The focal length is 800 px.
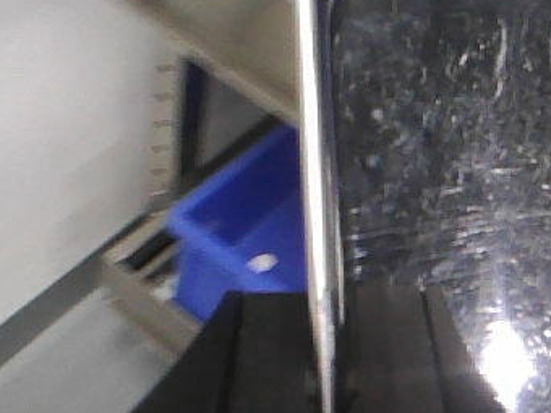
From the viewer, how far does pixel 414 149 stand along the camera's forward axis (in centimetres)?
17.1

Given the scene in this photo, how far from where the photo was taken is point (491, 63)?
6.96 inches

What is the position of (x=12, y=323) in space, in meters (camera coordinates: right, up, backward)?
(-0.387, -0.168, -1.242)

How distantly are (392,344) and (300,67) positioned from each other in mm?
46

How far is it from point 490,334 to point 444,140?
4.1 cm

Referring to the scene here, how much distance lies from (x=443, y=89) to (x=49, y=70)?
797 mm

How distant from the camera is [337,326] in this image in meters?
0.104

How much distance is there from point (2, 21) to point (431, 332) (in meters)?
0.779

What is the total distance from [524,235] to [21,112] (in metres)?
0.824

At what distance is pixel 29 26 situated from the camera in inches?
32.76

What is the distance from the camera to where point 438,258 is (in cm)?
16.8

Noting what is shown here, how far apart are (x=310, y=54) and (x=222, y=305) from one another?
0.041 meters

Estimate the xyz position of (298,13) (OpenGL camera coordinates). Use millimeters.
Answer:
(4, 33, -134)

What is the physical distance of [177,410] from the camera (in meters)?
0.088

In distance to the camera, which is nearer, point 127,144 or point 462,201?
point 462,201

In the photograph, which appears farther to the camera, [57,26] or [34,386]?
[34,386]

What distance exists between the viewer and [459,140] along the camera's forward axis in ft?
0.567

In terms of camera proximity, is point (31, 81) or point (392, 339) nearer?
point (392, 339)

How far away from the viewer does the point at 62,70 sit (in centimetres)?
92.1

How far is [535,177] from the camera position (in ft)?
0.574

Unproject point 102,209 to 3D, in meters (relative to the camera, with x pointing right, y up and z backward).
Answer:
(-0.258, -0.003, -1.230)

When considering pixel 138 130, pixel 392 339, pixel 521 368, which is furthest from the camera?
pixel 138 130

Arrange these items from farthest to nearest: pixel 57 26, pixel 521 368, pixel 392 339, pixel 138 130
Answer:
pixel 138 130 → pixel 57 26 → pixel 521 368 → pixel 392 339
